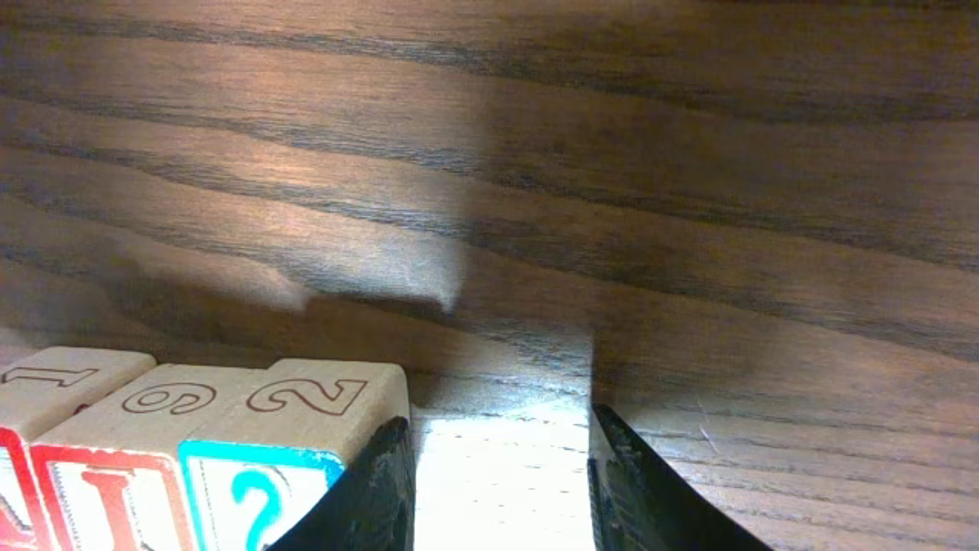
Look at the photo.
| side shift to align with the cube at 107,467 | left by 0.063m |
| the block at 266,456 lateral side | left |
